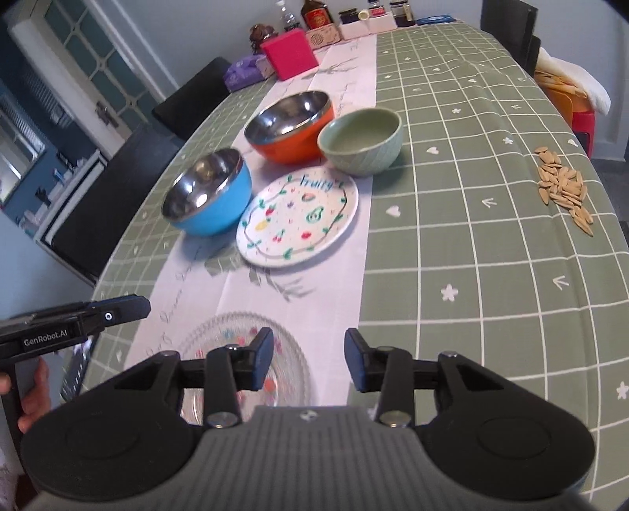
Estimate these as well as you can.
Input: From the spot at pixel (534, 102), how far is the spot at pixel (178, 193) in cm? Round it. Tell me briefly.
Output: It comes to 55 centimeters.
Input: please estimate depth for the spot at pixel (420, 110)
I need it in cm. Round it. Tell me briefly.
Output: Roughly 38 centimeters.
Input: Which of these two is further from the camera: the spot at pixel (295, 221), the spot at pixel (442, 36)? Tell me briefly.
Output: Probably the spot at pixel (442, 36).
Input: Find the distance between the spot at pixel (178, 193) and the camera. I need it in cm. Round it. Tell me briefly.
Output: Maybe 38 centimeters.
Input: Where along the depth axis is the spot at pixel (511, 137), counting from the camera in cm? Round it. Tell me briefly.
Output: Estimated at 28 centimeters.
